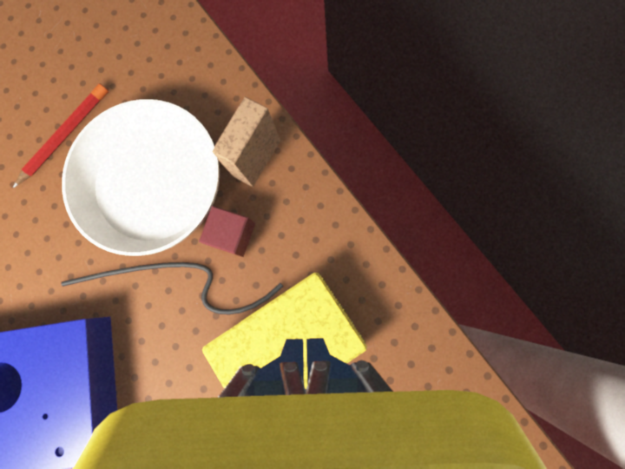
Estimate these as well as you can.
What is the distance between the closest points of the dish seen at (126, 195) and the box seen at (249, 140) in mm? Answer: roughly 6 millimetres
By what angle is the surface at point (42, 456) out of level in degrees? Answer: roughly 0°
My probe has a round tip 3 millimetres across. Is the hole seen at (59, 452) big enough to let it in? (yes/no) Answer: yes
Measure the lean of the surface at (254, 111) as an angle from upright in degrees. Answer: roughly 90°
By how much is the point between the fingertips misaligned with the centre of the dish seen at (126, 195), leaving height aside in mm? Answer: roughly 193 millimetres
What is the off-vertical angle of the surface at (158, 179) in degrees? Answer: roughly 90°
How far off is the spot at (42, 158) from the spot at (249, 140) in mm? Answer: roughly 212 millimetres
